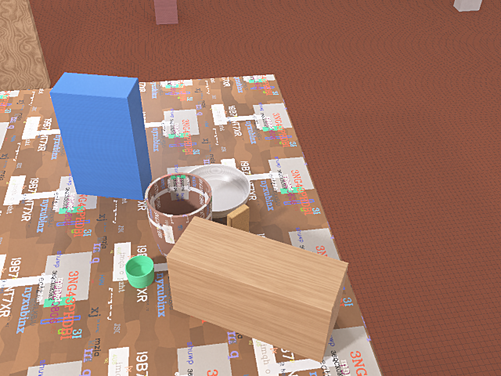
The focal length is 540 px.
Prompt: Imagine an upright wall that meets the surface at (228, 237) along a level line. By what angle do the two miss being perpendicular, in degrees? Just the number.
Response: 0

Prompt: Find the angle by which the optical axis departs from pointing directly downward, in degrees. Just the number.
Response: 48

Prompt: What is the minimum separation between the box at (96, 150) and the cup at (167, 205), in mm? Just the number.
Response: 68

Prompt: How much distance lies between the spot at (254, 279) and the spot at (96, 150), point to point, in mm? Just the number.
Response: 317

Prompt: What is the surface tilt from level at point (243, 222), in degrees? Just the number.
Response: 90

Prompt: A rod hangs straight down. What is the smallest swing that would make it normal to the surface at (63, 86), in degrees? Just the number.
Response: 0

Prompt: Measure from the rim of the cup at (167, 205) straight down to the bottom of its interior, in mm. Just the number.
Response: 90

